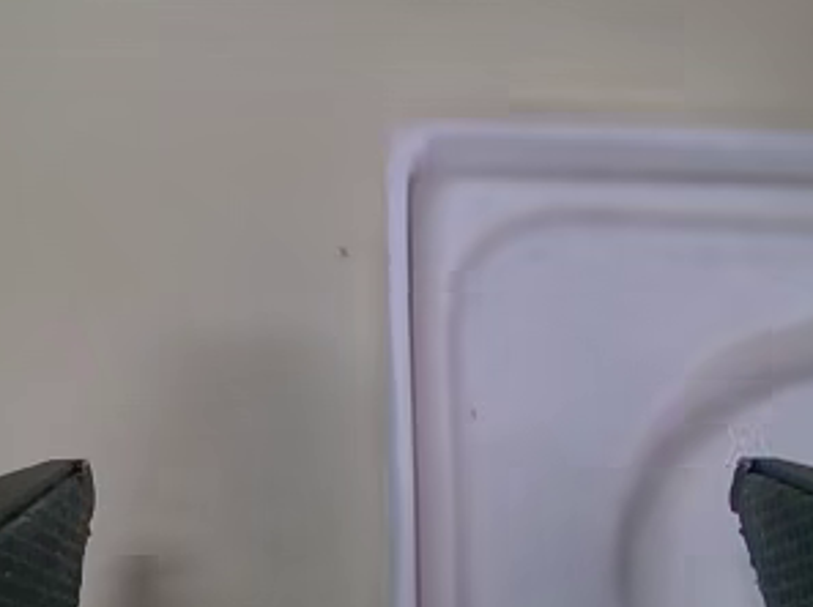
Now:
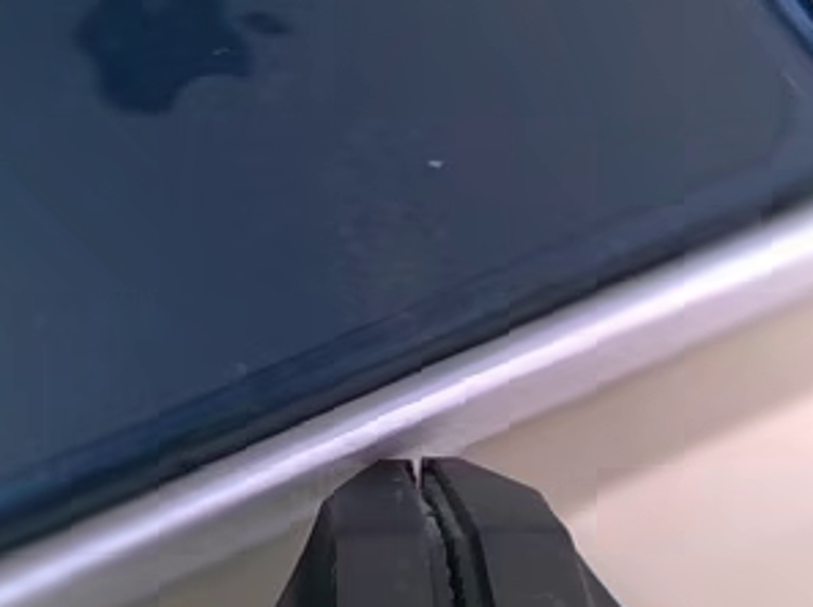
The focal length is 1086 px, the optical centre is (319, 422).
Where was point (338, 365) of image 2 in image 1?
out of view
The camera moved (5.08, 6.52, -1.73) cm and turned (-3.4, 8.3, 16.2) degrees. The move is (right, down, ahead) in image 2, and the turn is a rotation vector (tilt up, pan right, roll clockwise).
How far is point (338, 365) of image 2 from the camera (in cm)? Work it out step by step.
Match in image 1: out of view, so can't triangulate
Estimated depth ≈ 9.3 cm
